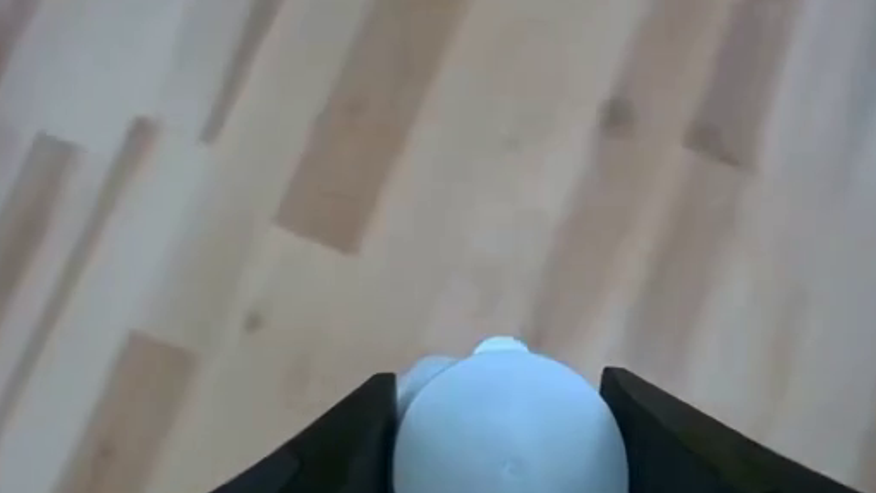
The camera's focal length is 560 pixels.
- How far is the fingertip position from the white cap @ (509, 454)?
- 23 mm
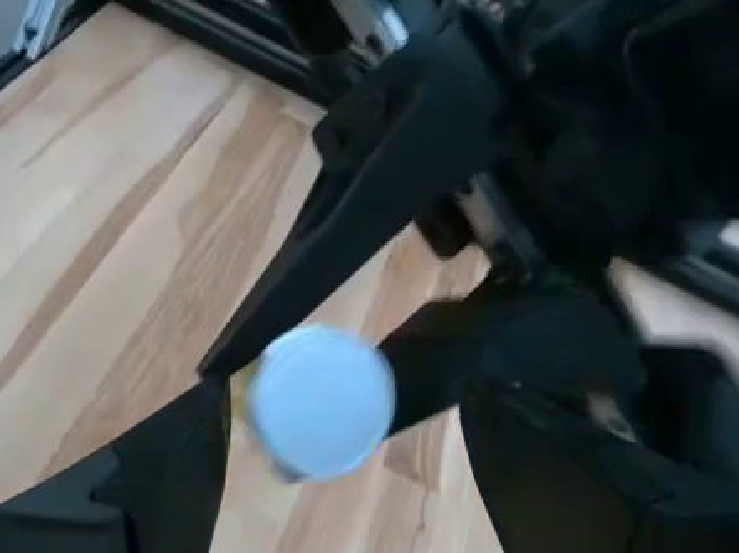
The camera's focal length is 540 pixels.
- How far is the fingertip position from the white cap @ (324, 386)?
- 14 mm
